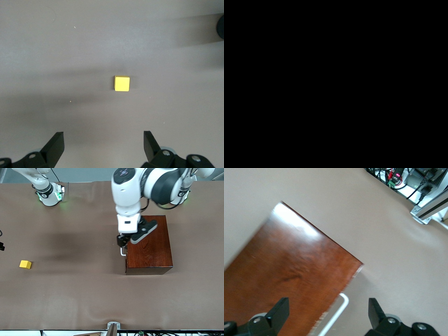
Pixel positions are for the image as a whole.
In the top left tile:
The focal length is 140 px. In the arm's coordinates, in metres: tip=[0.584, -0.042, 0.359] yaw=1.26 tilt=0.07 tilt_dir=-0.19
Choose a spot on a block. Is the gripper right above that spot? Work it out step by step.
Block: at (122, 83)
Going straight down, the gripper lands at: (108, 82)
Offset right in the picture ≈ 0.050 m
Offset up in the picture ≈ 0.004 m
Picture right, in the arm's axes = (cos(yaw), sin(yaw)) = (cos(1.26), sin(1.26)) = (0.306, 0.952)
Picture up, in the arm's axes = (-sin(yaw), cos(yaw)) = (-0.952, 0.306)
Move = offset right · picture right + offset up · picture up = 0.050 · (0.306, 0.952) + 0.004 · (-0.952, 0.306) = (0.011, 0.049) m
Target = tip + move = (0.584, -0.042) + (0.011, 0.049) = (0.595, 0.007) m
Length of the move = √(0.011² + 0.049²) = 0.050 m
Lined up (within 0.02 m)? 0.050 ≥ 0.02, so no
